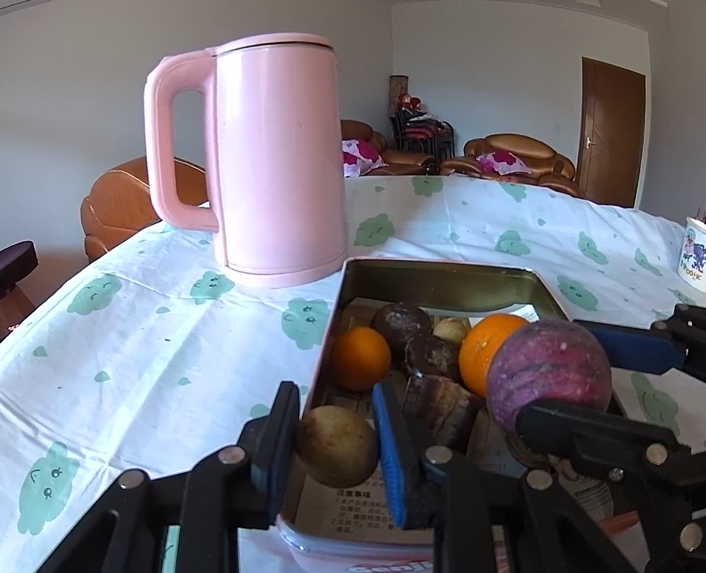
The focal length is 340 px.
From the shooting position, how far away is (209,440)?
0.154 m

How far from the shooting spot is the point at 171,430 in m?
0.157

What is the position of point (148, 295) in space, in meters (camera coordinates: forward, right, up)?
(0.273, -0.191, -0.006)

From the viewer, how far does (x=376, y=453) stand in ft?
0.309

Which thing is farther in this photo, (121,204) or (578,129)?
(578,129)

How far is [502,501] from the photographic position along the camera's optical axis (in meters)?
0.062

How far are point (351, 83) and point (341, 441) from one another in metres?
4.123

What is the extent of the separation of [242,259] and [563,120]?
4.412m

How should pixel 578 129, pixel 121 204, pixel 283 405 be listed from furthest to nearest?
1. pixel 578 129
2. pixel 121 204
3. pixel 283 405

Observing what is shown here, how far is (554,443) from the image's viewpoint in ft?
0.270

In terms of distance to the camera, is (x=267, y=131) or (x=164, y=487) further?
(x=267, y=131)

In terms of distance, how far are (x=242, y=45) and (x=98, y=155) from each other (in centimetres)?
216.5

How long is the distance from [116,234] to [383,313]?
1593 millimetres

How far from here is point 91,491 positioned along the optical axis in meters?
0.111

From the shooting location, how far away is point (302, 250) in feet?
0.989

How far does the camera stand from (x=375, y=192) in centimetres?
43.1

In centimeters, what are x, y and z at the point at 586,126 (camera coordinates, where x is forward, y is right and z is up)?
(302.6, 286.4, 199.9)
